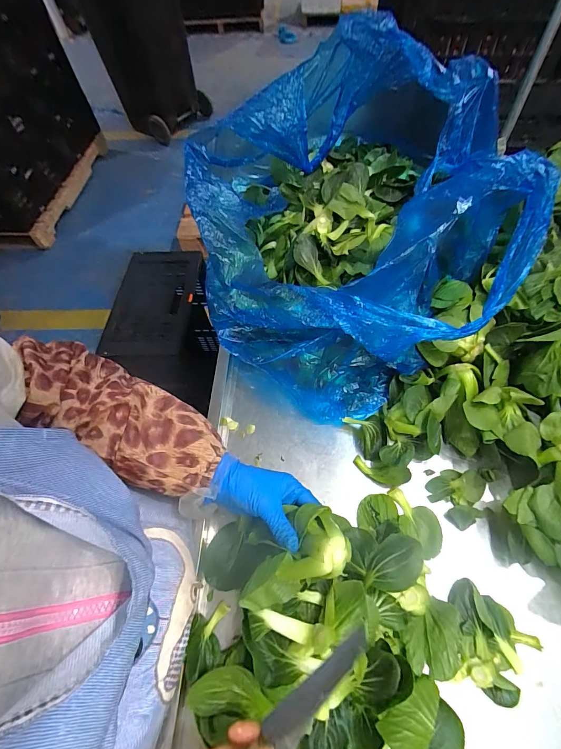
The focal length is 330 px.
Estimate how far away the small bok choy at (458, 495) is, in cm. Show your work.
Opposite edges: (425, 487), (487, 487)
Physical span: about 8.0 cm
Span in pixels = 487 - 425 = 62 px
Distance = focal length * physical span / span in pixels = 330 * 8.0 / 62 = 42.6 cm
